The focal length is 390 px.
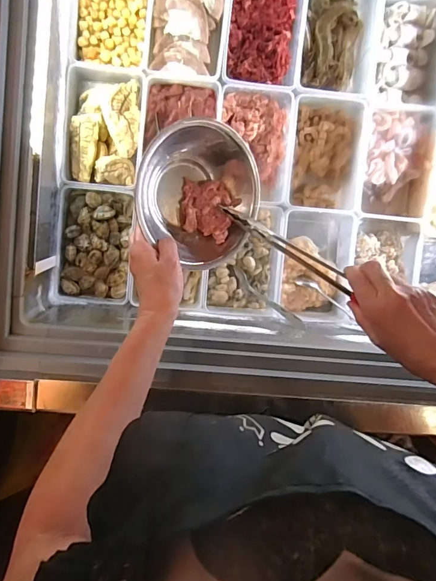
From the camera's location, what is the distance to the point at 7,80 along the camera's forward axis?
1.307 ft

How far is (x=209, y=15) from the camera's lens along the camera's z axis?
23.48 inches

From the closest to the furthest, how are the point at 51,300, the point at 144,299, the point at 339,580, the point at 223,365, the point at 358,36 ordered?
1. the point at 339,580
2. the point at 144,299
3. the point at 223,365
4. the point at 51,300
5. the point at 358,36

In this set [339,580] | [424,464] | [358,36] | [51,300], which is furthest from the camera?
[358,36]

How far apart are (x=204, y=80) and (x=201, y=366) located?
445mm

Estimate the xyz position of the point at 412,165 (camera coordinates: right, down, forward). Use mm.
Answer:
(337, -221, 691)

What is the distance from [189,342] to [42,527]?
26.3 centimetres

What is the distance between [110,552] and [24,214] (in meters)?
0.391

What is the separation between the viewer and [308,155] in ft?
2.223

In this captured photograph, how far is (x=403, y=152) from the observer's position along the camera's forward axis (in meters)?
0.673

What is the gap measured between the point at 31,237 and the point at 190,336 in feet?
0.826

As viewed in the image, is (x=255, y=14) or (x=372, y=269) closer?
(x=372, y=269)

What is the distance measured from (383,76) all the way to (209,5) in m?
0.325

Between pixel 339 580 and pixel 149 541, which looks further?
pixel 339 580

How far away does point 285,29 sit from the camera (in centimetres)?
62.8

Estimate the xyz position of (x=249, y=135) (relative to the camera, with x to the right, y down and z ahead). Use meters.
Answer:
(0.052, -0.259, 0.629)

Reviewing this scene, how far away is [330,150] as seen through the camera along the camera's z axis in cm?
68.0

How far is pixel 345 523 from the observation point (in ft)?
0.780

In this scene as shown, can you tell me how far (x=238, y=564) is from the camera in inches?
8.34

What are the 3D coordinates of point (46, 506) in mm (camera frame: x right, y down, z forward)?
(-134, 165, 311)

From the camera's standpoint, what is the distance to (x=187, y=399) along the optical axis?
1.556 feet

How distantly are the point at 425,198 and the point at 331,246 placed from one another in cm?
17.0

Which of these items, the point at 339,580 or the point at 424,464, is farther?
the point at 424,464
